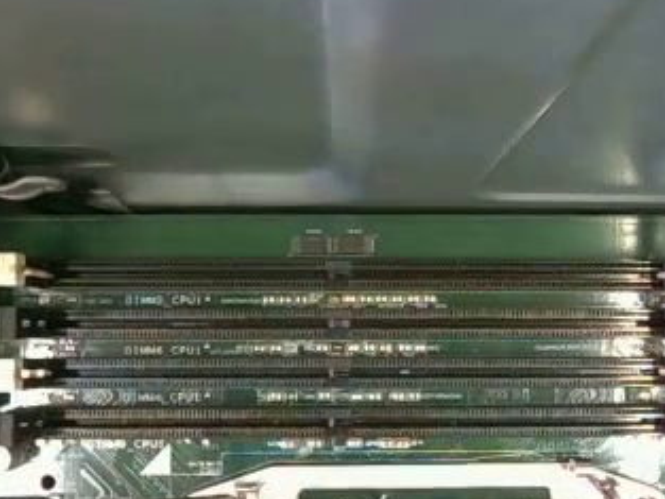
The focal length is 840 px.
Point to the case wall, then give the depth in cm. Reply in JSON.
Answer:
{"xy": [366, 37], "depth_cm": 9.0}

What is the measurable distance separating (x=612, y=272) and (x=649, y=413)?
0.101ft

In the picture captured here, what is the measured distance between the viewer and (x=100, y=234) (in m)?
0.181

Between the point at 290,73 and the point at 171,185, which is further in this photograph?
the point at 171,185

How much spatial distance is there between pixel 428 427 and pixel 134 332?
0.065 metres

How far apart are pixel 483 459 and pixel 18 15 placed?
12.6 cm

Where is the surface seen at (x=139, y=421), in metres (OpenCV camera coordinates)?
(-0.040, 0.036, 0.176)

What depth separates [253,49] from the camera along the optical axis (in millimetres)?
96

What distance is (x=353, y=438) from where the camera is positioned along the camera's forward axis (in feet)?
0.574

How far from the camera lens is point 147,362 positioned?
0.177m

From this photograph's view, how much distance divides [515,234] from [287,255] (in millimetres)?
49

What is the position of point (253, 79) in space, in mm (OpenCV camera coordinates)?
(-10, -21, 108)

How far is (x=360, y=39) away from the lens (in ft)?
0.298

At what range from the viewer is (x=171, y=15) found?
0.088 m

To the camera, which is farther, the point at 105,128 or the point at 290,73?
the point at 105,128

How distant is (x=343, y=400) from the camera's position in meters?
0.176

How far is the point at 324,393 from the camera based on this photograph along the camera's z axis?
0.176 m

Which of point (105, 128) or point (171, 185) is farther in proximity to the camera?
point (171, 185)
